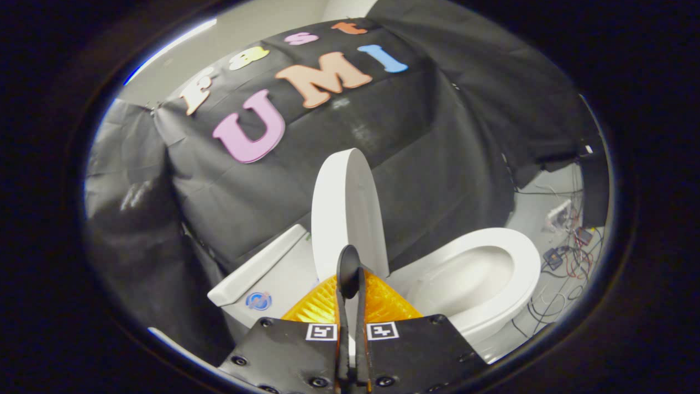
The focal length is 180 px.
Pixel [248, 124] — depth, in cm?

61.8 cm.

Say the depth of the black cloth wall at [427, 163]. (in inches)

Looks like 27.6 in.

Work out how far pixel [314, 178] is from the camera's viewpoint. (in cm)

It's about 66.2 cm away.

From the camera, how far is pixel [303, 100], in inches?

The depth is 24.5 in.

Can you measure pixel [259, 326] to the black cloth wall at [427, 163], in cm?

My estimate is 77.8 cm.

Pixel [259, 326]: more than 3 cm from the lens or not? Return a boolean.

true

